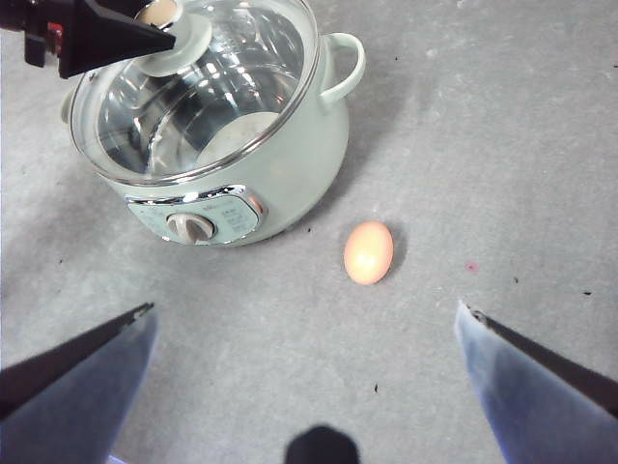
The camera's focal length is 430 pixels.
To aim the TCP right at the lid at <164, 118>, is that up or down in the image?
Answer:
Looks like up.
How far off is the knob at <194, 229> from the hand's fingertips?
Answer:
It's 25.9 centimeters.
In this picture, the egg at <368, 253> is left of the gripper or right?
Answer:
Looks like right.
how far do I still have to push forward to be even with the lid at <164, 118>
Answer:
36.1 centimeters more.
i need the depth for the egg at <368, 253>
Answer:
The egg at <368, 253> sits about 37.4 centimeters away.
How far do I shift left or right to line up with the lid at <164, 118>?
Answer:
16.1 centimeters to the left, roughly.
